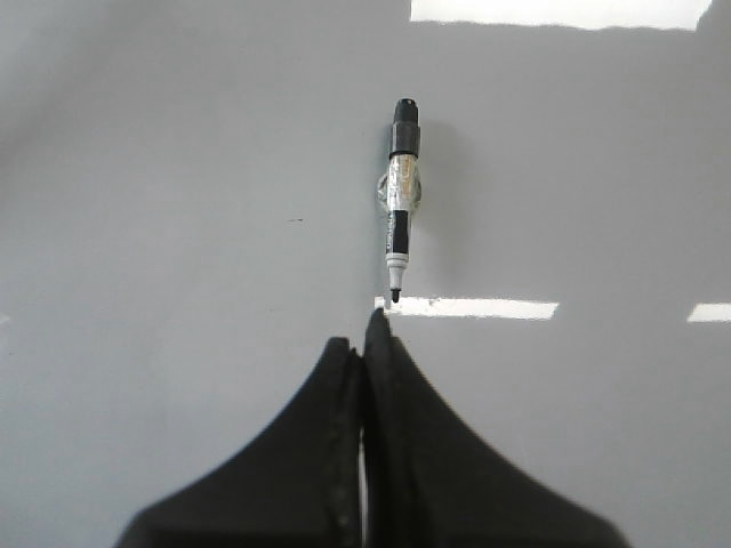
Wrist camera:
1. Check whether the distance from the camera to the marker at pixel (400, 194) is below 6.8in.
No.
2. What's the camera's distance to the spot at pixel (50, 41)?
Approximately 15.6in.
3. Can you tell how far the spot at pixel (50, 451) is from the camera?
Approximately 13.6in.
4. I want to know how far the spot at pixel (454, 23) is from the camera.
Approximately 16.1in.
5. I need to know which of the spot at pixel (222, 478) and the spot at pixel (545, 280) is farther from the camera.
The spot at pixel (545, 280).
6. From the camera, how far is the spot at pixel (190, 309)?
Approximately 14.3in.
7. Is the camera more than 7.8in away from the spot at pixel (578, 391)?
Yes.
